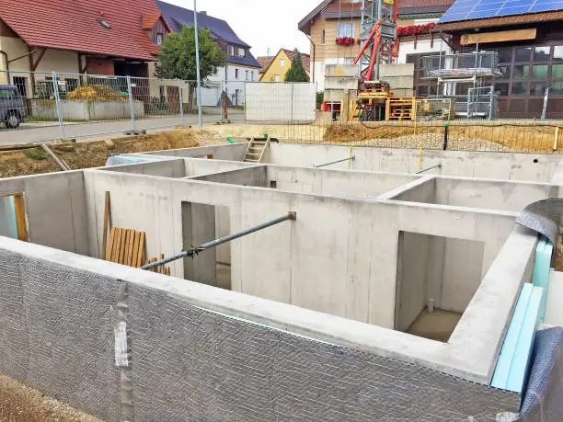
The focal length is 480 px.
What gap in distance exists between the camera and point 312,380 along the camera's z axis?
305 cm

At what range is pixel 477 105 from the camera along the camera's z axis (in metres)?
23.0

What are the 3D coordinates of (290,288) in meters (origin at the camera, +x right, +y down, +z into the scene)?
(0.17, 1.48, 9.16)

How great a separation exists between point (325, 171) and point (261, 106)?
14.5 meters

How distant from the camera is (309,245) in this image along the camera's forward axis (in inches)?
352

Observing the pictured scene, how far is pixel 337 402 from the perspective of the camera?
301cm

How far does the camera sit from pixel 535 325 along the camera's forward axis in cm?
357

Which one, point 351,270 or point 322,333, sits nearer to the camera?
point 322,333

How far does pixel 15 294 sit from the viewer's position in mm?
4668

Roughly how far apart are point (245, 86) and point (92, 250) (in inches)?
603

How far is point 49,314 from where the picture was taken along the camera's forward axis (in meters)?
4.43

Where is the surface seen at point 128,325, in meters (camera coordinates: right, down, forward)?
(-1.24, 0.92, 3.88)

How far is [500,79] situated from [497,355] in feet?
80.0

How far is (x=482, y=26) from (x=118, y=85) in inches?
689

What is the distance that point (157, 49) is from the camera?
39.4m

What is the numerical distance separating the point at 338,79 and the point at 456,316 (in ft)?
60.5

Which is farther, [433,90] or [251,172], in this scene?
[433,90]

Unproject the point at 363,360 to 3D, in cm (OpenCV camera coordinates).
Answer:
(49, 89, 285)

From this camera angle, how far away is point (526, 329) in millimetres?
3375

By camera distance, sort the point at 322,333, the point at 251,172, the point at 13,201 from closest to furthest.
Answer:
the point at 322,333
the point at 13,201
the point at 251,172

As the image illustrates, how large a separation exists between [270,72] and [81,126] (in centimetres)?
5079

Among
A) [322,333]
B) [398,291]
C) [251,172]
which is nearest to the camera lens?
[322,333]

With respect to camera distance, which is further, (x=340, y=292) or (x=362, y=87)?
(x=362, y=87)
